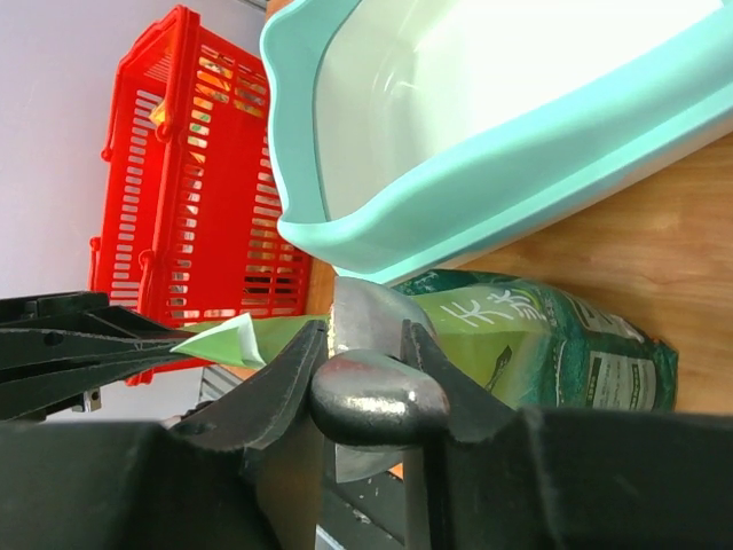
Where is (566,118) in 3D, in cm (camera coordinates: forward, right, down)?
(29.3, 11.9, -9.3)

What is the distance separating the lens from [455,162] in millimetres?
329

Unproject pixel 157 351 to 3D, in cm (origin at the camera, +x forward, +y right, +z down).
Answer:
(28.4, -12.1, 4.4)

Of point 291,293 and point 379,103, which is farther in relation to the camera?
point 291,293

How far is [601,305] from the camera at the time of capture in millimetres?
397

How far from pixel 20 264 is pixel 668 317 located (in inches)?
34.93

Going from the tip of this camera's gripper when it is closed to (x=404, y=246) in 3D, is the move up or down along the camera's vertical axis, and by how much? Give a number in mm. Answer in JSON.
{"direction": "up", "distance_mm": 42}

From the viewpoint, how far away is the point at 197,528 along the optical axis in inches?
1.88

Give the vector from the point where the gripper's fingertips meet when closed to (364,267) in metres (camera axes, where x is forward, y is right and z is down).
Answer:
(0.309, 0.006, -0.024)

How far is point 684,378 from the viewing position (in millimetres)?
347

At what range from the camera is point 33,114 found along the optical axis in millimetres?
771

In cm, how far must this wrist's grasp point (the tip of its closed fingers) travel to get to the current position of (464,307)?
12.8

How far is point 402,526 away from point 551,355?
14.05 inches

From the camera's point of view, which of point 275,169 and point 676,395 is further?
point 275,169

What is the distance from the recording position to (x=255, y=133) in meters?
0.632

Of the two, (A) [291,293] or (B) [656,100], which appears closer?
(B) [656,100]

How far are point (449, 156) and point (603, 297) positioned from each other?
17.9cm

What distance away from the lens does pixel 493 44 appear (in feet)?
1.651

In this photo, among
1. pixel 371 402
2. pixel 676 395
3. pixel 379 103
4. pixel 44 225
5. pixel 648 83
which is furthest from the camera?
pixel 44 225

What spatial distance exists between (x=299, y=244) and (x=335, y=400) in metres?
0.343

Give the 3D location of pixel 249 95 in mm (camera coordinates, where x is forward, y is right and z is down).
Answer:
(620, -149, -228)

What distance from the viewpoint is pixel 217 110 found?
23.23 inches

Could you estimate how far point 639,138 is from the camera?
294 millimetres

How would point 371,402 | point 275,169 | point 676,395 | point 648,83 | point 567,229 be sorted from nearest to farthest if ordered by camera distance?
point 371,402
point 648,83
point 676,395
point 567,229
point 275,169

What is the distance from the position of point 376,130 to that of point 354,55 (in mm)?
92

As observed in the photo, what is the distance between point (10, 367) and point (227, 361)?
4.31 inches

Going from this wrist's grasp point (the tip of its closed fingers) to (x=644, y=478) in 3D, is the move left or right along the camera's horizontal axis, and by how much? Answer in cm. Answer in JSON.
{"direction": "right", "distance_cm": 2.5}
